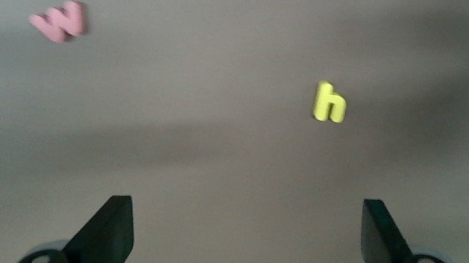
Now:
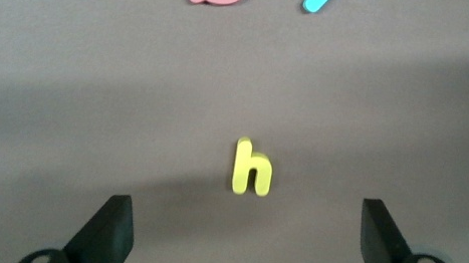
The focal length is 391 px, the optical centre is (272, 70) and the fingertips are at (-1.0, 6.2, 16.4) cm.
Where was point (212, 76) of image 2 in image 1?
[304, 35]
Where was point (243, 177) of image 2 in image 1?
[324, 108]
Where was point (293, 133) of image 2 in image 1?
[362, 77]
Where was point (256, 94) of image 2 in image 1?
[336, 49]
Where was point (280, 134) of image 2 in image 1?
[354, 76]
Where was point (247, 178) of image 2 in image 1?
[327, 110]
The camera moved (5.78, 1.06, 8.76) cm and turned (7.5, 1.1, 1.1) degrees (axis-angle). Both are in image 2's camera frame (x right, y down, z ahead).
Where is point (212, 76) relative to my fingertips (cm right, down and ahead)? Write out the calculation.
Match in image 1: (304, 35)
Lens distortion: small
With the camera's turn undone = (304, 35) rotated by (-7.5, -1.1, -1.1) degrees = (296, 86)
Shift in x = 296 - 212 = 84 px
Pixels from centre = 296 - 272 = 24 px
Depth = (focal length * move right - pixels from centre * move ahead) / shift = (391 * 5.78 - 24 * 8.76) / 84 = (2259.98 - 210.24) / 84 = 2049.74 / 84 = 24.4 cm
Right of the camera = (x - centre x) * depth / focal length = (212 - 272) * 24.4 / 391 = -3.7 cm
Down from the camera = (y - centre y) * depth / focal length = (76 - 70) * 24.4 / 391 = 0.4 cm
From the fingertips = (right, down, depth) - fingertips = (-3.7, 0.4, 24.4) - (-1.0, 6.2, 16.4) = (-2.7, -5.8, 8.0) cm
Is that point where the fingertips would close? no
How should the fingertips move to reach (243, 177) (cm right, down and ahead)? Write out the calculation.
Match in image 1: (324, 108)
Lens distortion: small
With the camera's turn undone = (324, 108) rotated by (-7.5, -1.1, -1.1) degrees = (319, 160)
Shift in x = 319 - 243 = 76 px
Pixels from centre = 319 - 272 = 47 px
Depth = (focal length * move right - pixels from centre * move ahead) / shift = (391 * 5.78 - 47 * 8.76) / 76 = (2259.98 - 411.72) / 76 = 1848.26 / 76 = 24.3 cm
Right of the camera = (x - centre x) * depth / focal length = (243 - 272) * 24.3 / 391 = -1.8 cm
Down from the camera = (y - centre y) * depth / focal length = (177 - 70) * 24.3 / 391 = 6.6 cm
From the fingertips = (right, down, depth) - fingertips = (-1.8, 6.6, 24.3) - (-1.0, 6.2, 16.4) = (-0.8, 0.4, 7.9) cm
Is that point where the fingertips would close? no
